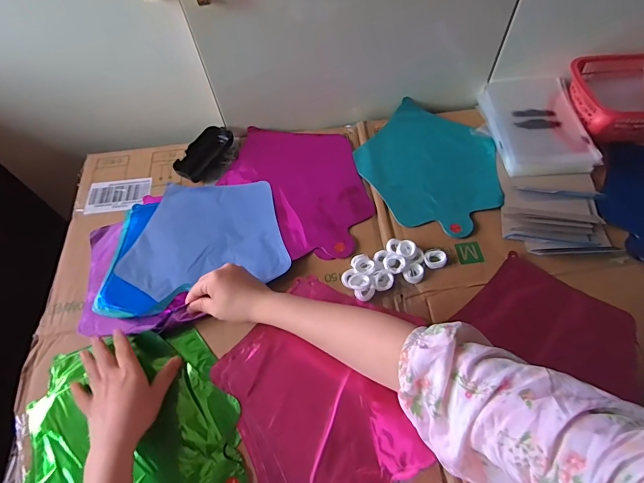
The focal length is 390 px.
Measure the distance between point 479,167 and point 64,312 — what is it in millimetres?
663

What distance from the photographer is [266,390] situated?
478 millimetres

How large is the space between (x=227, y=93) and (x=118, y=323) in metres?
0.40

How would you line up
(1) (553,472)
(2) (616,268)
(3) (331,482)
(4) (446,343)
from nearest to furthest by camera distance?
(1) (553,472)
(4) (446,343)
(3) (331,482)
(2) (616,268)

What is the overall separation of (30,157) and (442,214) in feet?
2.64

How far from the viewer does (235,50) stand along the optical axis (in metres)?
0.64

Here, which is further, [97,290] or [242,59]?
[242,59]

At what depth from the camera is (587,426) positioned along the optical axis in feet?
0.85

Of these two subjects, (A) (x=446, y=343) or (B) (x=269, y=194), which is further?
(B) (x=269, y=194)

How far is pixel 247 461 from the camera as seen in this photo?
0.44 metres

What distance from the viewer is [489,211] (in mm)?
596

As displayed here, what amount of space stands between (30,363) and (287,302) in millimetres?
357

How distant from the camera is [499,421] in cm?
29.4

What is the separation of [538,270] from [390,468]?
0.33m

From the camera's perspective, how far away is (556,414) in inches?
10.64

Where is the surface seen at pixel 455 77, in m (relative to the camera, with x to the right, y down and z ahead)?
(0.248, -0.305, 0.726)

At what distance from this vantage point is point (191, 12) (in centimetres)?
59.9

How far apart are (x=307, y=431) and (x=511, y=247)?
0.37 m

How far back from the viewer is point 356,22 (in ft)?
2.40

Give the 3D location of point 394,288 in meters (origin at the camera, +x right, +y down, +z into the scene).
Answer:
(0.099, 0.064, 0.536)

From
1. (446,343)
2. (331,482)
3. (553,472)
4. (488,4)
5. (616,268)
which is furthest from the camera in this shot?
(488,4)

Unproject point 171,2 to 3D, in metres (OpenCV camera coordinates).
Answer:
(-0.202, -0.320, 0.528)

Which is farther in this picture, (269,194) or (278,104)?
(278,104)
